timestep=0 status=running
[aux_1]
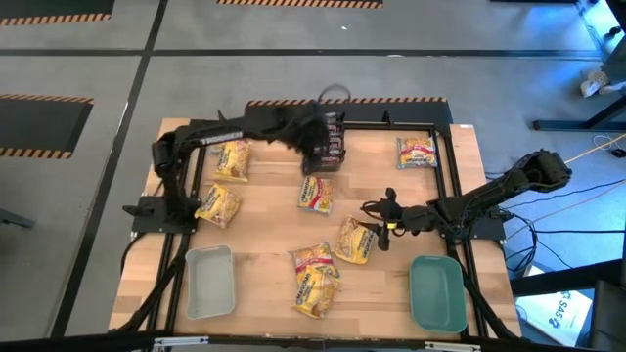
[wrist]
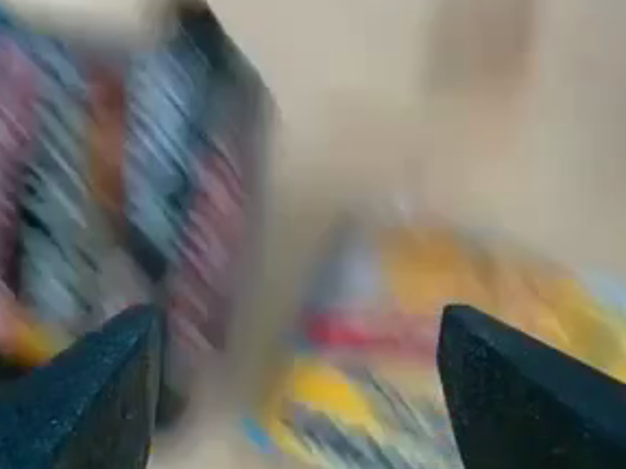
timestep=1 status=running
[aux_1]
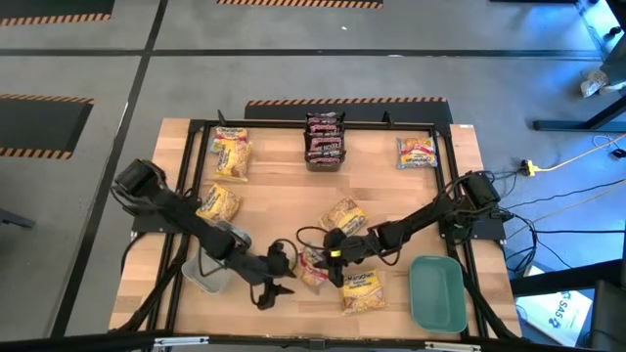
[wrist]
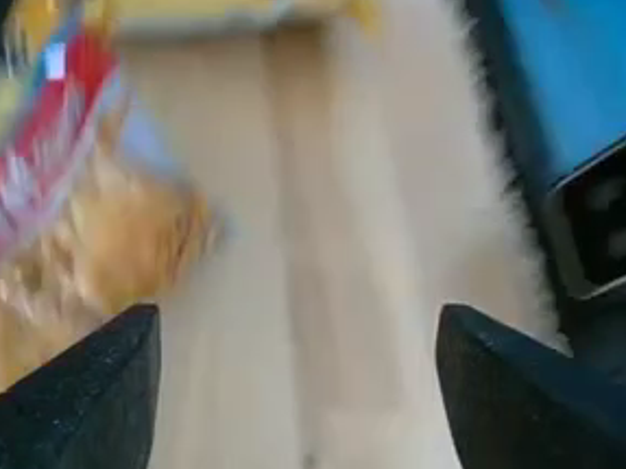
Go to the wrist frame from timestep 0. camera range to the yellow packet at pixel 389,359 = 27.7 centimetres
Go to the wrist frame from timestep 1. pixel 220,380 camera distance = 19.6 centimetres
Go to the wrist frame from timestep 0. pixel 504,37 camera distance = 33.1 centimetres
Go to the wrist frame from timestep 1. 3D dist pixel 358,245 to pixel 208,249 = 5.3 centimetres
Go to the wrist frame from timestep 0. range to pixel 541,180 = 32.1 centimetres
